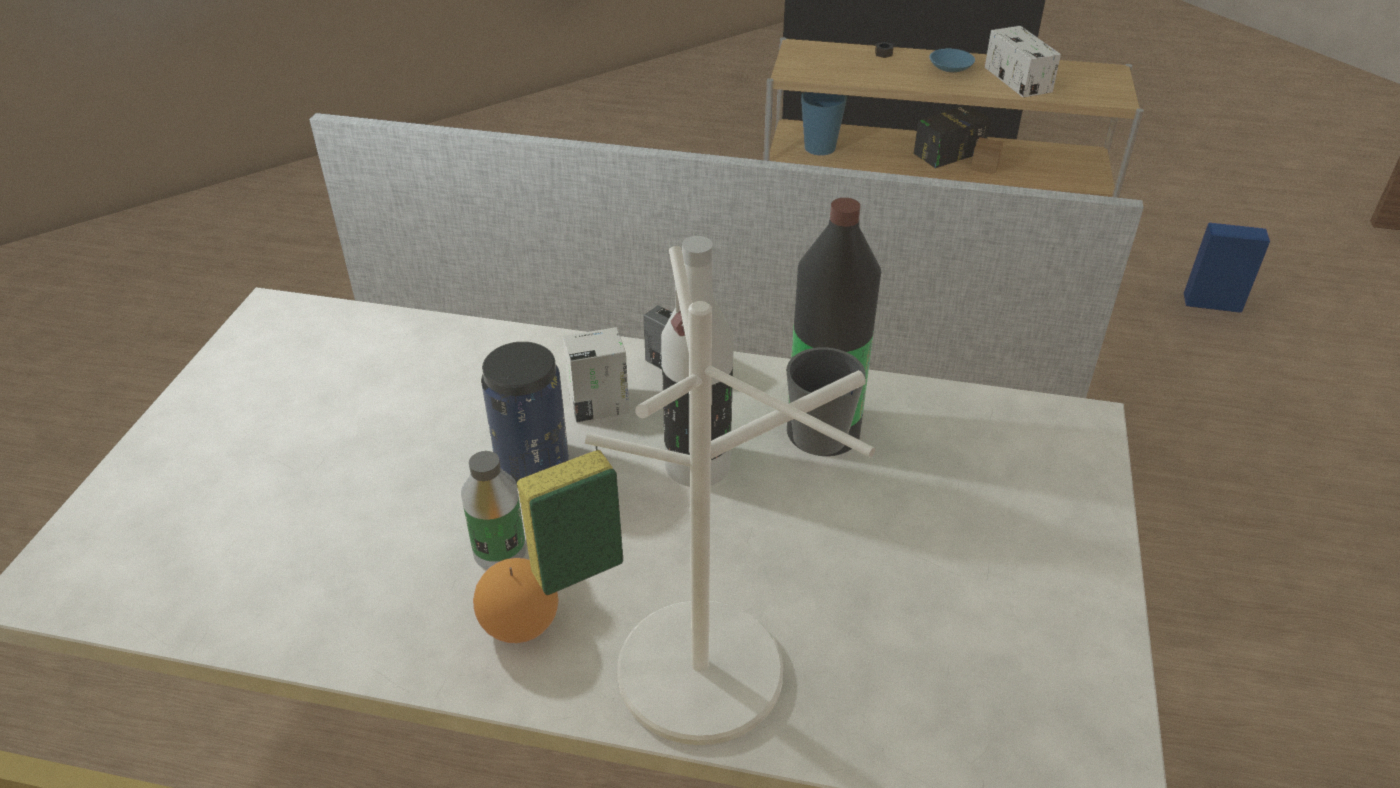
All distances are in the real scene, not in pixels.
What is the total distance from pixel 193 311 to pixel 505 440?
2.137 meters

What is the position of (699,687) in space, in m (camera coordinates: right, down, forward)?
(0.000, 0.275, 1.036)

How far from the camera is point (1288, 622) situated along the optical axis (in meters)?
2.204

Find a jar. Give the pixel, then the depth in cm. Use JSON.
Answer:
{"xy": [524, 408], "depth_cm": 117.2}

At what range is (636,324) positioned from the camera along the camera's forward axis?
1.765 m

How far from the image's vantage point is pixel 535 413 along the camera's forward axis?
46.51 inches

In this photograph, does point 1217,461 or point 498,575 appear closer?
point 498,575

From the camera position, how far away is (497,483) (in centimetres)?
109.9

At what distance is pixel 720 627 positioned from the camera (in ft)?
3.570

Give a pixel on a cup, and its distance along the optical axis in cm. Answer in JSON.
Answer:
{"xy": [832, 412], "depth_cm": 93.2}

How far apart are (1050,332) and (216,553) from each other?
114.1 cm

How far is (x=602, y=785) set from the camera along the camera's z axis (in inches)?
76.30

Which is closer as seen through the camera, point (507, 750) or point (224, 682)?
point (224, 682)

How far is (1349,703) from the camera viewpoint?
2063mm

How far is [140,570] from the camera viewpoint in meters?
1.161

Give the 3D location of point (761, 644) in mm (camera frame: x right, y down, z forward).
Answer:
(60, 243, 1073)

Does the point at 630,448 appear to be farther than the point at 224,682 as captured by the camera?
No

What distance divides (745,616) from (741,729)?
126 mm

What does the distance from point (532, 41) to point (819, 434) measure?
3.237 metres
